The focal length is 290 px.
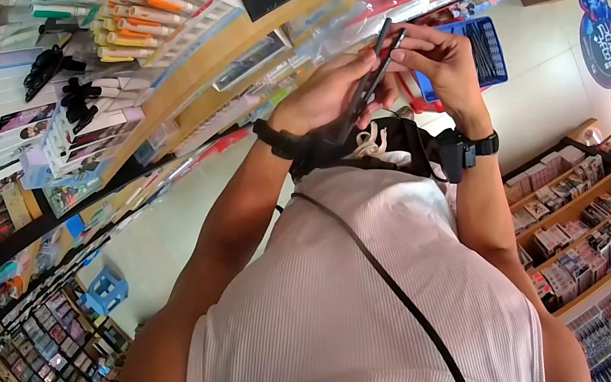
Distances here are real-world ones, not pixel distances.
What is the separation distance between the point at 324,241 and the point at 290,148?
0.477 ft

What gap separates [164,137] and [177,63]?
0.308 metres

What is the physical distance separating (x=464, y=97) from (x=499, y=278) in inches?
7.87

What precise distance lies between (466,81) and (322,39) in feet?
1.092

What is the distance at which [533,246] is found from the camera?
2.876 feet

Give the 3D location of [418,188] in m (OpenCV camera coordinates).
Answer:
(0.156, -0.003, 0.379)

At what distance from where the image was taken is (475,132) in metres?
0.299

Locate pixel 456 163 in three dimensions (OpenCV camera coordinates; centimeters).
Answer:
(18.1, -3.2, 31.2)

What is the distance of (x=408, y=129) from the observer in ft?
1.806

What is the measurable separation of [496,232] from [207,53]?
1.641 ft

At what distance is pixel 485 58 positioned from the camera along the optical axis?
0.767 metres

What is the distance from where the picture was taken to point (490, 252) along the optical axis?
13.43 inches

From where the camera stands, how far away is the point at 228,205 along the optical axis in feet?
1.256

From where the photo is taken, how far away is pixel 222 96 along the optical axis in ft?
2.039

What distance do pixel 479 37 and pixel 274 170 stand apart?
2.870 feet

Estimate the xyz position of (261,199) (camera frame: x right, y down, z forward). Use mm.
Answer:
(-59, 12, 386)

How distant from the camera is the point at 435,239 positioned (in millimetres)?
270

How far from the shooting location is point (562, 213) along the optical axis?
882 mm
